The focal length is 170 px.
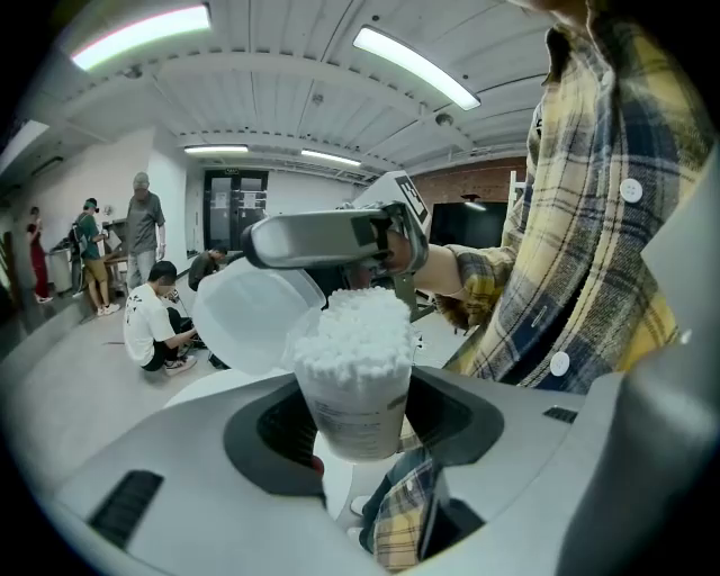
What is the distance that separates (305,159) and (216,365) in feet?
14.075

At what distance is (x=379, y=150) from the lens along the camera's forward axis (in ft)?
9.887

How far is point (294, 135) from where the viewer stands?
2.464 metres

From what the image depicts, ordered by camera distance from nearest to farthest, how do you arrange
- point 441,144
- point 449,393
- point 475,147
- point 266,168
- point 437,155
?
point 449,393
point 475,147
point 441,144
point 437,155
point 266,168

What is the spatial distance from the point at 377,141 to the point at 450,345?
3.604 meters

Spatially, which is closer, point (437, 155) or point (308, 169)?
point (437, 155)

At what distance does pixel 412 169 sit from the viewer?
3306mm

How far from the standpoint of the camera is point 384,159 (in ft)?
11.241

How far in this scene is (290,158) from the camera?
3196 mm

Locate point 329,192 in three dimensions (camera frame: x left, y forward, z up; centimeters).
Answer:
(94.9, 446.8, 270.4)

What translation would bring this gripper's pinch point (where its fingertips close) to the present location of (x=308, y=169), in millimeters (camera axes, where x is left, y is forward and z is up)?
(1433, 3794, 3205)

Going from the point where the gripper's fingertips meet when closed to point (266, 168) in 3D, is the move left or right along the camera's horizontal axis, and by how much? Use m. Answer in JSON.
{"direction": "left", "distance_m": 2.474}

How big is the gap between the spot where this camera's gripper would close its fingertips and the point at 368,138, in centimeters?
373.4

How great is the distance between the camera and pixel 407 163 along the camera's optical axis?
11.332 ft

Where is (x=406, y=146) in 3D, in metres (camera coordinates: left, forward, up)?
(-0.856, 2.669, 2.703)

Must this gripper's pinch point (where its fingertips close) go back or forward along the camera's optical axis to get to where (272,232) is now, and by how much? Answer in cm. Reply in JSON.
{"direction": "back", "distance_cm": 2.2}

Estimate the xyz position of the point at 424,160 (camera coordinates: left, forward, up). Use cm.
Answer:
(-135.1, 305.5, 274.5)

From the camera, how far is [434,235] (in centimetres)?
251.2

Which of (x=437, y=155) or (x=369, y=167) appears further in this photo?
(x=369, y=167)

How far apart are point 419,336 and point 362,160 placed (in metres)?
3.772

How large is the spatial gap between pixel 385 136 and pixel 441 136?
0.972 metres

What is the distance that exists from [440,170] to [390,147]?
1082mm

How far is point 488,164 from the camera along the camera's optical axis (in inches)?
74.33

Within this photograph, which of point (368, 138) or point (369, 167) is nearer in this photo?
point (368, 138)

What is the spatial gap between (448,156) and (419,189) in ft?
2.968

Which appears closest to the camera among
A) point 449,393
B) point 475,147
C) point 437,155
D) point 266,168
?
point 449,393

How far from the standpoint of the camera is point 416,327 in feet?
6.837
